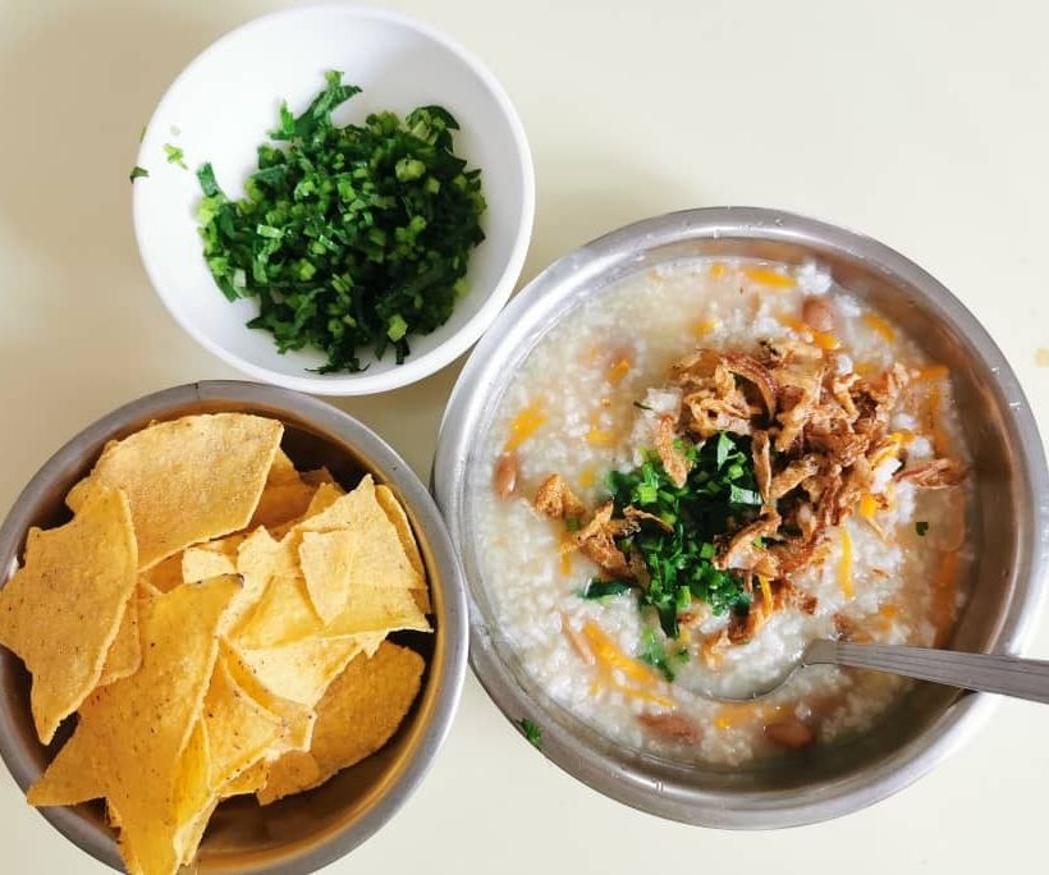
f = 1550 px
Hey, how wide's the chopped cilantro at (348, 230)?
8.6 cm.

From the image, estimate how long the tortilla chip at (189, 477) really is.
6.1 cm.

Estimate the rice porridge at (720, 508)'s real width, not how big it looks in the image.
15.6 cm.

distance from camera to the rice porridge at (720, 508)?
48.8 cm.

